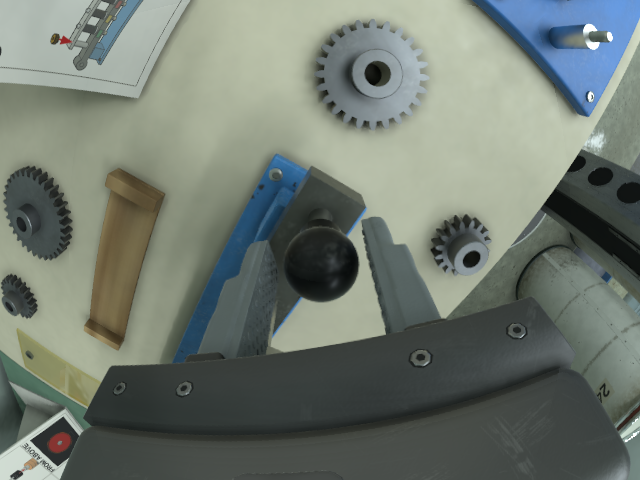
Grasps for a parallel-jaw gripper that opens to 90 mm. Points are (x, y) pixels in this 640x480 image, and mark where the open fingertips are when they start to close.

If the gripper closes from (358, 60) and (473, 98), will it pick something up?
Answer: No

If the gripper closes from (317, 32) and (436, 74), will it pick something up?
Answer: Yes

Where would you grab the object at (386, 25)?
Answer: [[307, 57], [430, 95]]

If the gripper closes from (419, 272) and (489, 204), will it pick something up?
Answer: Yes

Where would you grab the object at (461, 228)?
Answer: [[429, 275], [489, 210]]

